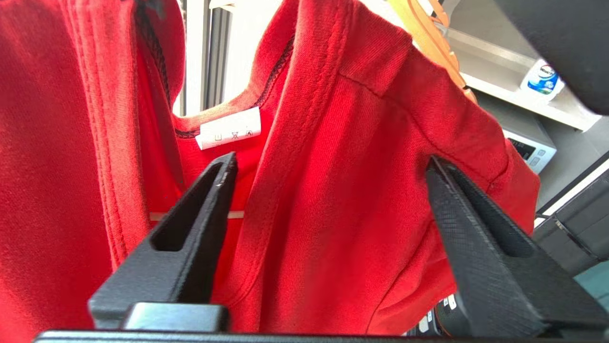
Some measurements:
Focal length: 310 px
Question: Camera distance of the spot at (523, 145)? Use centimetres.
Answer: It's 102.2 cm away.

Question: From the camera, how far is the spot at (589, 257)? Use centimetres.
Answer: About 33.0 cm.

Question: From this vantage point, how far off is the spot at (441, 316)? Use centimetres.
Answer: The camera is 55.9 cm from the spot at (441, 316).

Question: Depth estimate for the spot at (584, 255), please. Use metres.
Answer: 0.333 m, roughly.

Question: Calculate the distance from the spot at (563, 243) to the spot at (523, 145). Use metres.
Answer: Best guess: 0.821 m.

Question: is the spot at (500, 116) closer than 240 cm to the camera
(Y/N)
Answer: Y

